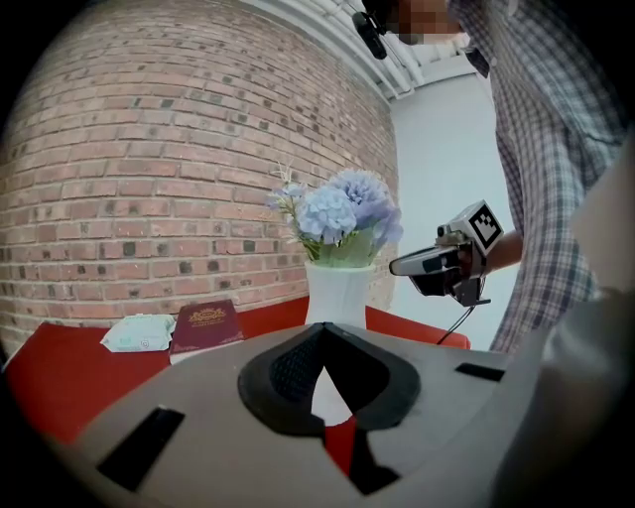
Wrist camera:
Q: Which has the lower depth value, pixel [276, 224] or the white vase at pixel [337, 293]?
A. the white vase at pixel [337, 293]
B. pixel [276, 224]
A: A
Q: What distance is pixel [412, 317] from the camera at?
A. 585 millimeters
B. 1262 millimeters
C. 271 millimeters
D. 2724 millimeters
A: B
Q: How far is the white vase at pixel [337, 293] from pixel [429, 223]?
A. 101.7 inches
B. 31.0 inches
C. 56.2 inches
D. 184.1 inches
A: C
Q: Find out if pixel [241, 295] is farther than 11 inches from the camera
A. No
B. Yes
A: B
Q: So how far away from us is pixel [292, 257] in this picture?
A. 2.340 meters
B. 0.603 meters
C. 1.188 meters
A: B
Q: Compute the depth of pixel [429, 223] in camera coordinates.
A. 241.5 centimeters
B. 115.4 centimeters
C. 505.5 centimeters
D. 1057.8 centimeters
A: B
